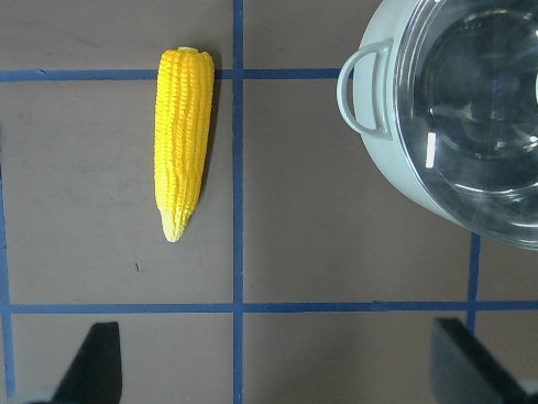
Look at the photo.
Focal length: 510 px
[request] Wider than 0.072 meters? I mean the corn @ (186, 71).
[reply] No
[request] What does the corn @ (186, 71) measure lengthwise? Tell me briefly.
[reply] It's about 0.183 meters long.
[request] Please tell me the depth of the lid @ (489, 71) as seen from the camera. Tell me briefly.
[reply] It's 0.447 meters away.
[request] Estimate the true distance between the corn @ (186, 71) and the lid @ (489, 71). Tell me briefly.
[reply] Straight line: 0.266 meters.
